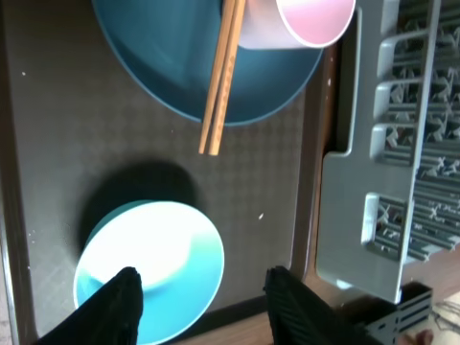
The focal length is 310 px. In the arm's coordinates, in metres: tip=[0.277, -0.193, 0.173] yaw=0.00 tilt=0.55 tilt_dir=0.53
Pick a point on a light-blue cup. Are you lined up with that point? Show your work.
Light-blue cup: pixel (177, 298)
Spot straight below the gripper: (95, 177)
Offset right in the image: about 0.062 m
Offset up in the image: about -0.112 m
Image right, in the arm's axes = (cos(yaw), sin(yaw)) = (cos(0.00), sin(0.00)) = (1.000, 0.000)
Image up, in the arm's axes = (-sin(yaw), cos(yaw)) = (0.000, 1.000)
Move = offset right * image right + offset up * image up = 0.062 * (1.000, 0.000) + (-0.112) * (0.000, 1.000) = (0.062, -0.112) m
Target = tip + move = (0.277, -0.193) + (0.062, -0.112) = (0.339, -0.305) m
Length of the move = sqrt(0.062^2 + (-0.112)^2) = 0.128 m
Lined up (within 0.02 m)? 0.128 >= 0.02, so no
